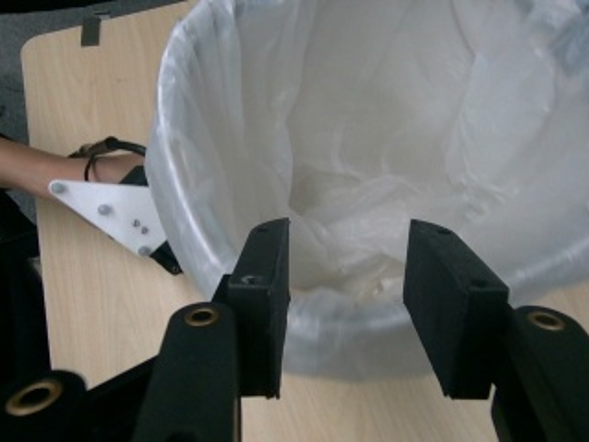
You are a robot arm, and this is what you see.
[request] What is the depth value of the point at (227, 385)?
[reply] around 2.2 inches
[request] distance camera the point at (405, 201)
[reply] around 14.3 inches
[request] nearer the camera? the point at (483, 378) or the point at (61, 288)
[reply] the point at (483, 378)
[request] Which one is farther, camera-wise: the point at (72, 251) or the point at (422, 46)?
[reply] the point at (72, 251)
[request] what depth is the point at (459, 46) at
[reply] around 10.0 inches
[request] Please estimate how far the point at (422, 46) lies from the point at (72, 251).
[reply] around 14.6 inches
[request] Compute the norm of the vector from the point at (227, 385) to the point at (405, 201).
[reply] around 13.0 inches
